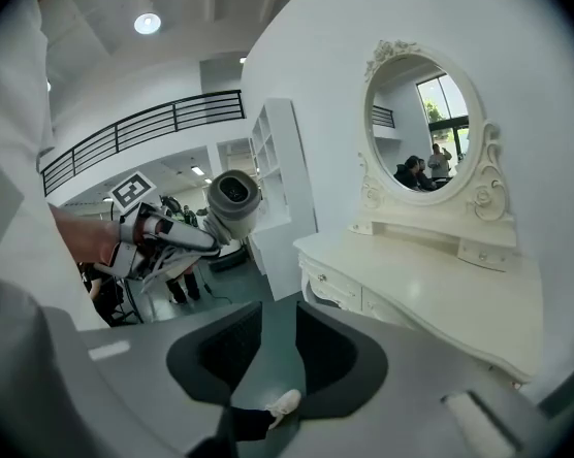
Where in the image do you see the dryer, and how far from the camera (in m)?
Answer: x=231, y=201, 0.18 metres
